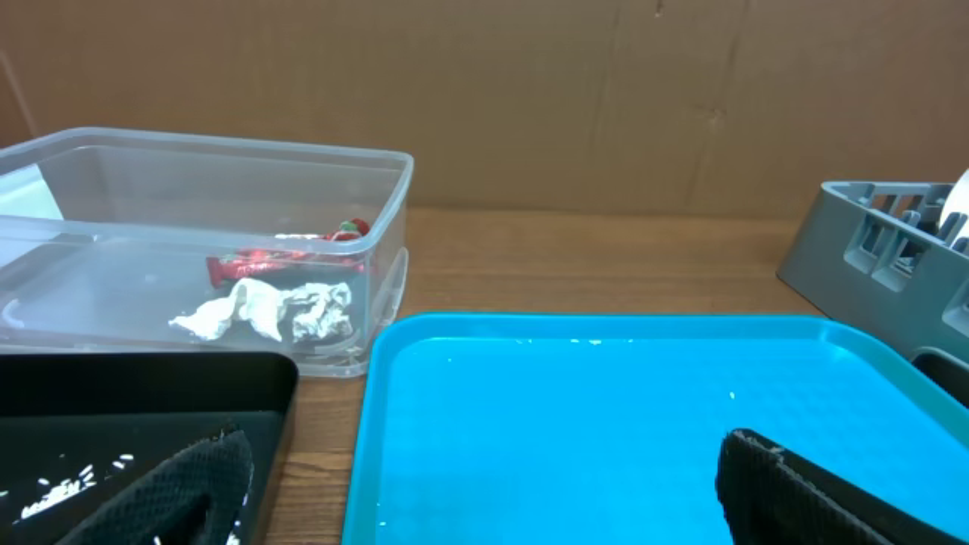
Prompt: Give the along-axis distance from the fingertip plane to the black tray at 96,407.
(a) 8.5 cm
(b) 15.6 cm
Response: b

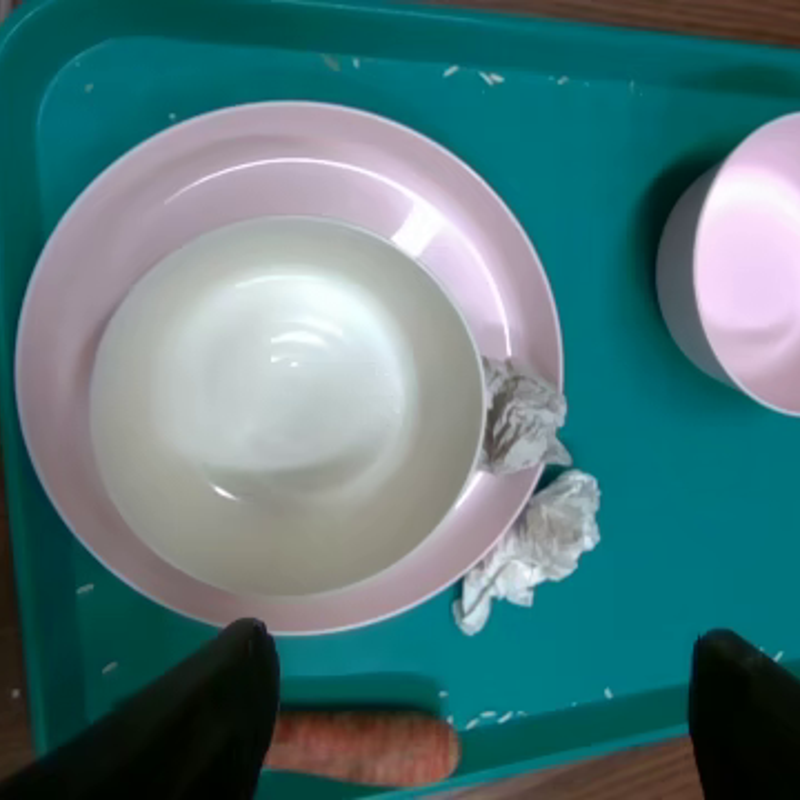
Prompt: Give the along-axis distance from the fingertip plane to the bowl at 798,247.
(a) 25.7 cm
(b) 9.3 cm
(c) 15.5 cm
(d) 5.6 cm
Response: a

